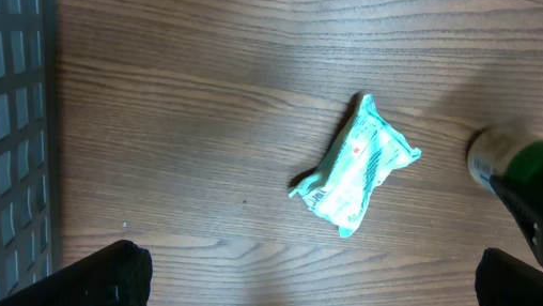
(1) Measure the gap from the fingertips to the green-lidded jar. I need it in m. Digits only.
Solution: 0.267
(2) The distance from the gripper fingertips to the dark grid basket at 15,255 is what? I need it in m. Digits only.
Solution: 0.251
(3) By how much, and which way, is the teal packet off to the side of the gripper? I need it in m. Digits only. Positive means right.
Solution: 0.054
